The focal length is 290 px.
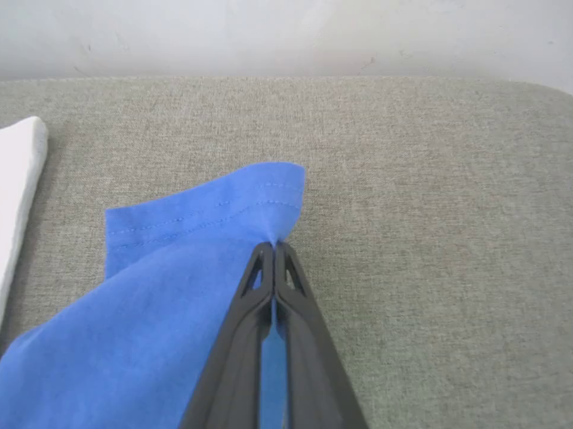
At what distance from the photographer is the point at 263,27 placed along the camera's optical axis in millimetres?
262

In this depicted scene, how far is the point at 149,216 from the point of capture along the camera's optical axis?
0.152 m

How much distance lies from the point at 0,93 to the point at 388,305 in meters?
0.285

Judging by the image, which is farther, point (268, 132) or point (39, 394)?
point (268, 132)

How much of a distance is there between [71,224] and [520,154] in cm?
27.8

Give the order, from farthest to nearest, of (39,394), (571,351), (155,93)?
1. (155,93)
2. (571,351)
3. (39,394)

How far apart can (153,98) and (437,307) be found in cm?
21.1

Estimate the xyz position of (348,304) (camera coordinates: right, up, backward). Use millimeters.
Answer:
(31, -45, -149)

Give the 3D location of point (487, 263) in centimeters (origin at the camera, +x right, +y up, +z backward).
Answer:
(11.1, -2.7, -16.5)

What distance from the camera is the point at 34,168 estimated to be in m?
0.158

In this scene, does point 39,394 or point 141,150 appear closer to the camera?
point 39,394

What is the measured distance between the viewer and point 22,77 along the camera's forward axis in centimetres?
29.4

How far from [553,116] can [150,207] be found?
0.287m

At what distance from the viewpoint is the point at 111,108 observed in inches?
7.26

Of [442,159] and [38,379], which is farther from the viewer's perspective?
[442,159]

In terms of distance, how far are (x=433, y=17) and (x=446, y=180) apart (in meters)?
0.179

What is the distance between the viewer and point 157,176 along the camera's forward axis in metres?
0.165

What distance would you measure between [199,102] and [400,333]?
181 mm

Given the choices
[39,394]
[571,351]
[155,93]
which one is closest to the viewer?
[39,394]

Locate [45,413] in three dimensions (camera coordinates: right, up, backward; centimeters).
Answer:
(-9.3, -7.7, -10.5)

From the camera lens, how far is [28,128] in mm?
163

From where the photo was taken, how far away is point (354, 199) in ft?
0.558

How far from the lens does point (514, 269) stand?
6.51 inches
